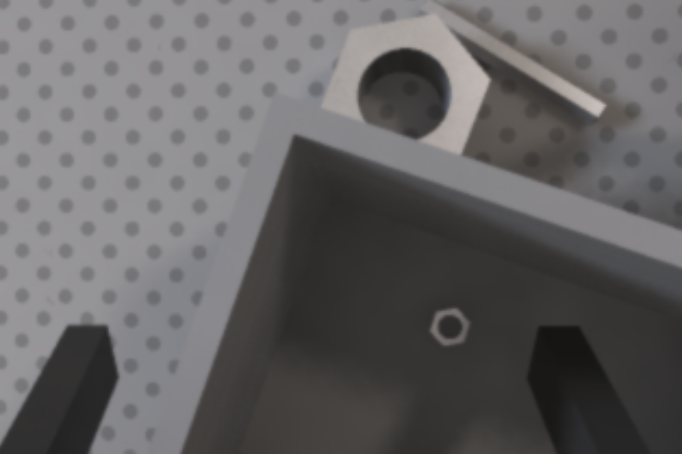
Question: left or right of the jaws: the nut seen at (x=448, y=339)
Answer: right

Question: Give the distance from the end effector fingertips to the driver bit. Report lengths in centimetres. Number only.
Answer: 9.7

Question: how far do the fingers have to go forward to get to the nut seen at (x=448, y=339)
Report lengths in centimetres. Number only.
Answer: 2.1

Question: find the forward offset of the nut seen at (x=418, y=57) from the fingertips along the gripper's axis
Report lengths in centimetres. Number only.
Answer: 5.6

